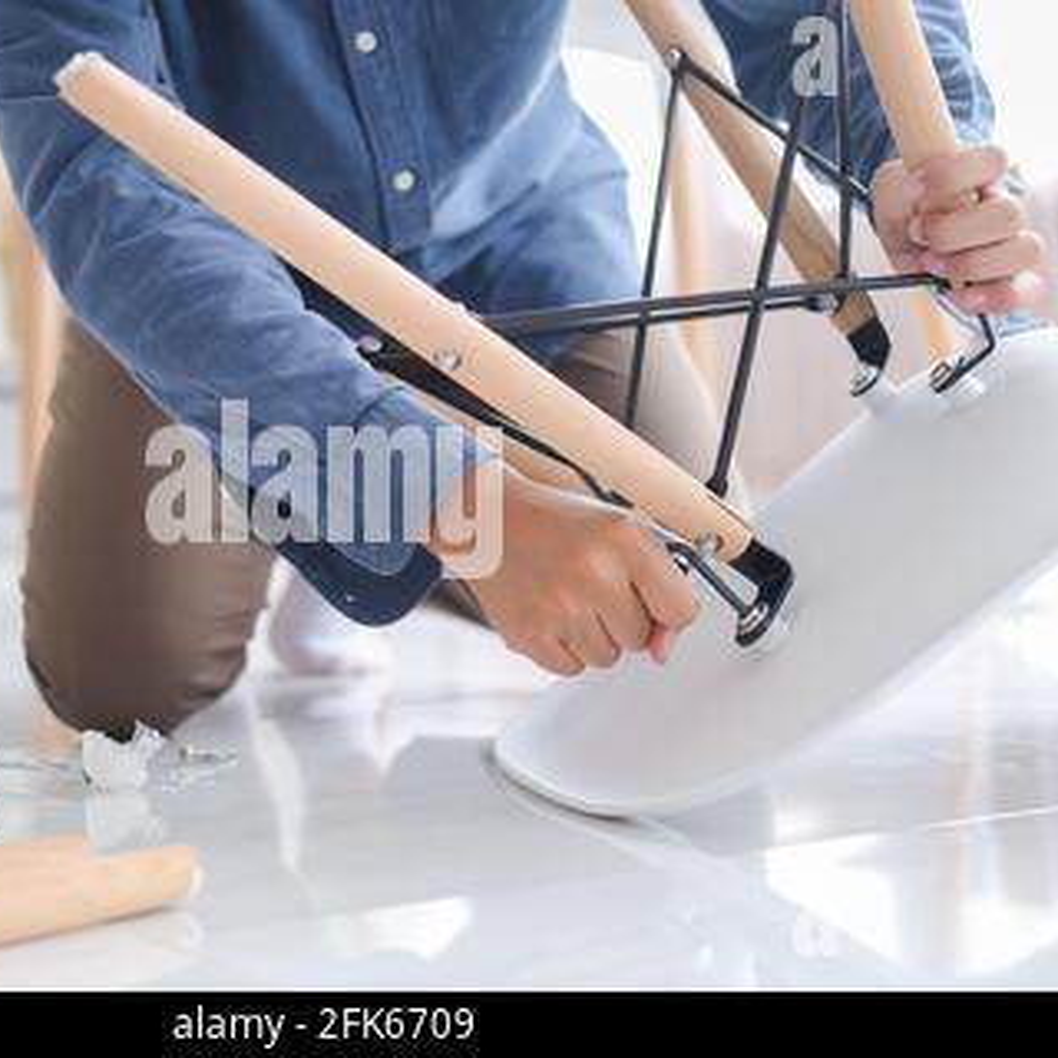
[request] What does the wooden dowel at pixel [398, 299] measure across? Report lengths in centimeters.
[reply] 2.4 centimeters
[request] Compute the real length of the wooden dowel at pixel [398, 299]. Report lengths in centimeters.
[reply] 32.7 centimeters
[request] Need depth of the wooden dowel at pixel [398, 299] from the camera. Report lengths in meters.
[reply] 1.150 meters
